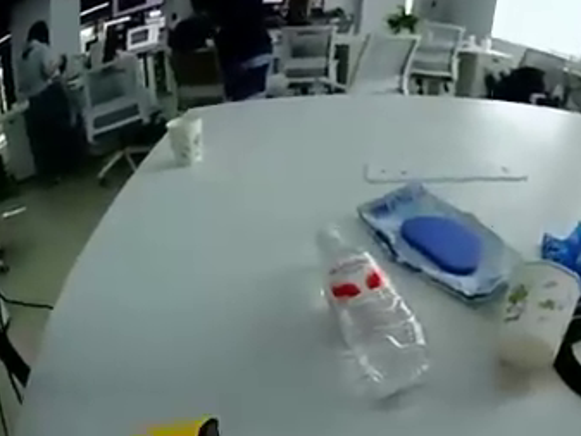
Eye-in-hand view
Q1. camera to the blue pouch at 433,242 longer than camera to the round white table at 243,411? Reply YES or NO.
A1. YES

Q2. which is nearer, the paper cup at 187,138 or the white strip at 445,173
A2. The white strip

Q3. Tell me the distance between the camera and the point at 562,68.
A3. 211.2 centimeters

Q4. what is distance of the point at 416,85 to the camera
A4. 313.9 centimeters

Q5. Which is further into the scene, the point at 409,14 or the point at 438,309?
A5. The point at 409,14

Q6. I'm wondering how far the white strip at 445,173 is from the paper cup at 187,138.
A6. 47.4 centimeters

Q7. Verify: the point at 559,62 has smaller depth from the camera than the point at 256,155. Reply YES or NO.
A7. NO

Q8. Tell me the distance between the camera and the point at 300,90.
A8. 289.2 centimeters

